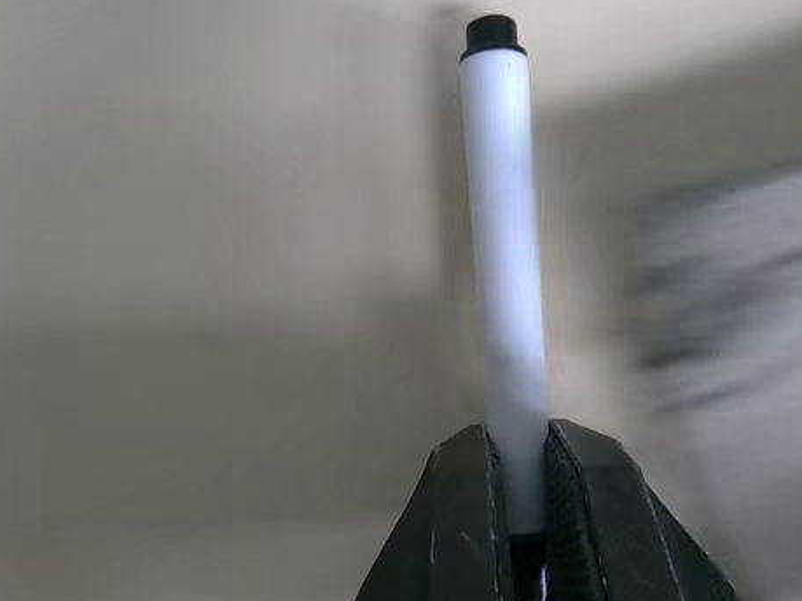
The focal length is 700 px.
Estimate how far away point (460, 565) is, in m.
0.07
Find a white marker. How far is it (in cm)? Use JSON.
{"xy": [493, 65], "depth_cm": 8.7}
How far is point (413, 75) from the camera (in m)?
0.10
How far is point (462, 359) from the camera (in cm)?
10.4
